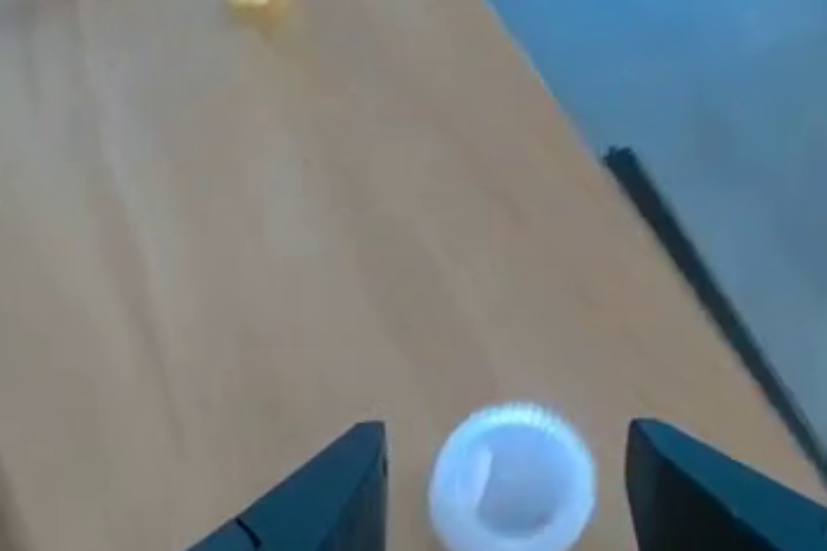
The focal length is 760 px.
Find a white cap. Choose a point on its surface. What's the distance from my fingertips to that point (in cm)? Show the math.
Where the fingertips would meet: at (521, 450), depth ≈ 10.9 cm
White cap: at (512, 486), depth ≈ 14.5 cm
Ahead = object depth - fingertip depth = 14.5 - 10.9 = 3.6 cm
Right of the fingertips ≈ 0.2 cm
Down from the fingertips ≈ 1.3 cm
Straight-line distance = √(ahead² + right² + down²) = √(3.6² + 0.2² + 1.3²) = 3.8 cm
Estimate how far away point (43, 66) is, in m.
0.246
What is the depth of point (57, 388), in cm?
21.2
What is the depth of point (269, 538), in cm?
7.0
